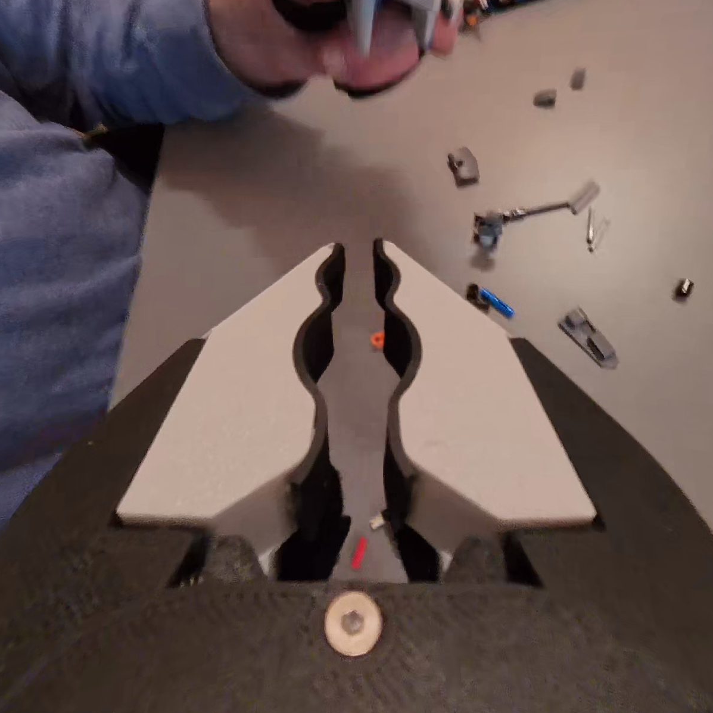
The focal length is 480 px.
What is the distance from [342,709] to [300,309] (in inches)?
2.70

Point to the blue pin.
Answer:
(496, 302)

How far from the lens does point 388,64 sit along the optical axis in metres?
0.222

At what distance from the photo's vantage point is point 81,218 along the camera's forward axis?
1.085 feet

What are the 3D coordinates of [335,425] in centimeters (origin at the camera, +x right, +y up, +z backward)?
(-1.3, -4.0, -30.8)

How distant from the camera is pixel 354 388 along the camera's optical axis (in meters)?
0.310

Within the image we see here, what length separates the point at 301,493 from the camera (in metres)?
0.074

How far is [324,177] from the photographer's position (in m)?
0.353

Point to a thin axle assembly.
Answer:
(530, 215)

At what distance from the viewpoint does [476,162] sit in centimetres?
32.0

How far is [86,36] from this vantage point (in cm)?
34.1

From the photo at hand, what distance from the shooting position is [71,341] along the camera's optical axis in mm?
321

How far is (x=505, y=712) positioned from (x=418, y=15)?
0.214m

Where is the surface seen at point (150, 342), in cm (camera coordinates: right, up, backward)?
(-15.1, 1.4, -35.5)
